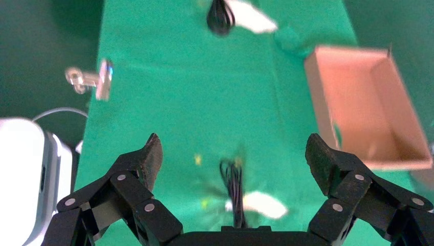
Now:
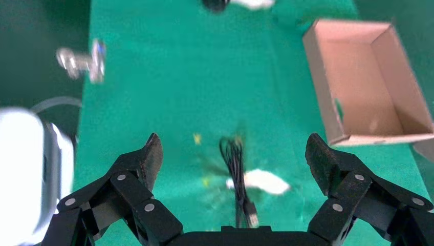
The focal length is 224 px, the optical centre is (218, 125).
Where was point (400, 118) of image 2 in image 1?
[398, 144]
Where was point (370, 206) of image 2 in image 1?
on the gripper
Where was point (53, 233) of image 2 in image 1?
on the gripper
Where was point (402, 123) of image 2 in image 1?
[400, 150]
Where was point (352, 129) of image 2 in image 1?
hidden
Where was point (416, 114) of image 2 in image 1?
[414, 142]
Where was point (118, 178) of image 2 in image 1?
on the gripper
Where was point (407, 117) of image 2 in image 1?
[405, 145]
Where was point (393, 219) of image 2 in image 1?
on the gripper
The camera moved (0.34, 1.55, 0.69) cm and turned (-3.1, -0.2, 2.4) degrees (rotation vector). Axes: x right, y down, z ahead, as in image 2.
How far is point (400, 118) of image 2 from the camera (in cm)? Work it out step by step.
In image 1: (398, 144)
Lens distortion: small
With the camera's turn undone = (398, 144) rotated by (3.1, 0.2, -2.4) degrees = (399, 124)
Shift in y = 124 - 118 = 6 px, too small to triangulate
Estimated depth ≈ 45.5 cm
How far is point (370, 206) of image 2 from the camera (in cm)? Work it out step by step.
In image 1: it moves with the camera, so can't triangulate
Estimated depth ≈ 9.8 cm
